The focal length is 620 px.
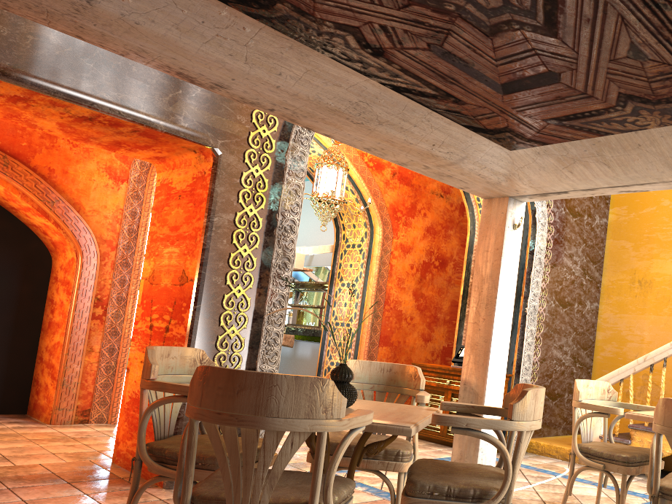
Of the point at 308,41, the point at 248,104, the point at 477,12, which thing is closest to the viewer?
the point at 477,12

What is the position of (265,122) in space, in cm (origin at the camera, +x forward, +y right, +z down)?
(575, -58, -110)

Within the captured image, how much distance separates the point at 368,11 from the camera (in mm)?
2462

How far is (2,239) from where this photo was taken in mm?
8356

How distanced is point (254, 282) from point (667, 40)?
13.4 feet

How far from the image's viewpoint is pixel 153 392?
12.4ft

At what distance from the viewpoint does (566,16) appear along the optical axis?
2180 mm

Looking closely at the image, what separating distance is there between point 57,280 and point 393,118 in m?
6.20

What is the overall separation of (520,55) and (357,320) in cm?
832

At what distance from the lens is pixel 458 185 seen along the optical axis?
435 cm

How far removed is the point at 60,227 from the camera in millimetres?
7922

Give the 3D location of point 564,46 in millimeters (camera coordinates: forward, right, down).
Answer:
(2384, 876, -816)

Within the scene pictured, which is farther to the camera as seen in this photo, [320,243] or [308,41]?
[320,243]

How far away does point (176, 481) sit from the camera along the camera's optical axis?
8.64 ft

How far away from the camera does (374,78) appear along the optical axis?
121 inches

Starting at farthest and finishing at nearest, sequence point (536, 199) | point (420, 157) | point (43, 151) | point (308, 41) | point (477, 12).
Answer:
point (43, 151) → point (536, 199) → point (420, 157) → point (308, 41) → point (477, 12)

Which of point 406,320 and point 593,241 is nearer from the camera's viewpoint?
point 593,241

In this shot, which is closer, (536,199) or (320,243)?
(536,199)

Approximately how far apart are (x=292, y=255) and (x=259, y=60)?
291 centimetres

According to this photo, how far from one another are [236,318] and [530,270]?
424 cm

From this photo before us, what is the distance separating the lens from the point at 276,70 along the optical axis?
3028 millimetres

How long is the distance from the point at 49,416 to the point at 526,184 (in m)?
6.21

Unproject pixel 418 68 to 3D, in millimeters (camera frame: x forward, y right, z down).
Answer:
(2862, 362, -822)
